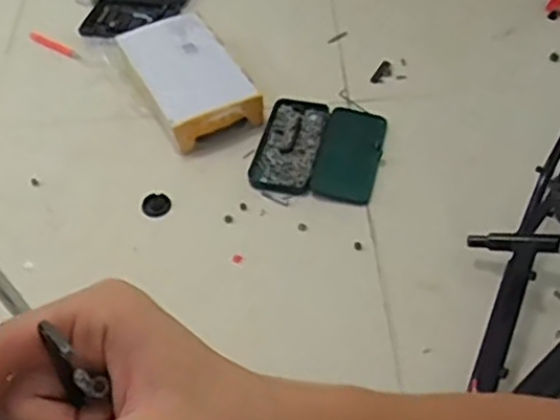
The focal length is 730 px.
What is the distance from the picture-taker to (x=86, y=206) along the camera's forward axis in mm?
1424

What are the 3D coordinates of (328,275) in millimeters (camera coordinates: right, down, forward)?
(86, 118, 1310)

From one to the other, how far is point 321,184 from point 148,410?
1.181 meters

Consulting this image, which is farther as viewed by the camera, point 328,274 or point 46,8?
point 46,8

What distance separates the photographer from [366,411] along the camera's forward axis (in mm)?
319

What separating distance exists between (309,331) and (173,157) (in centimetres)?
47.6

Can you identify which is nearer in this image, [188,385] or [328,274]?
[188,385]

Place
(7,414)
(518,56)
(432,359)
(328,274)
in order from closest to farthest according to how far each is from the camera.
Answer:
(7,414) → (432,359) → (328,274) → (518,56)

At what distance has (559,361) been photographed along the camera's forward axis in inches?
42.73

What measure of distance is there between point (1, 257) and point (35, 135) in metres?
0.322

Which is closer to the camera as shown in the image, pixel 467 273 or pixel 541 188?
pixel 467 273

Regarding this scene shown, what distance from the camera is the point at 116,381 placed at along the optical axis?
260 millimetres

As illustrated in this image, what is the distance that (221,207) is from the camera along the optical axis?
140.9 centimetres

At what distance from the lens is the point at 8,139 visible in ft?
5.126

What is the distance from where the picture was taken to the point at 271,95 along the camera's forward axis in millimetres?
1710

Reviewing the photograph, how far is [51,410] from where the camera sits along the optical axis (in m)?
0.256

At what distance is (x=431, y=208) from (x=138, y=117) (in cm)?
65.4

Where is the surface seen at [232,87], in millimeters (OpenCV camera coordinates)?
(-102, -265, 1584)

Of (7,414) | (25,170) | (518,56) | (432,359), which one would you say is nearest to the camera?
(7,414)

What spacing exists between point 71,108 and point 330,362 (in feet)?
2.672

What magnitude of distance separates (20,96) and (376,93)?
796mm

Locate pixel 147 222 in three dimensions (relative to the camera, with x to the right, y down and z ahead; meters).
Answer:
(-0.252, 0.024, 1.389)

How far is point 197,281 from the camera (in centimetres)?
131.9
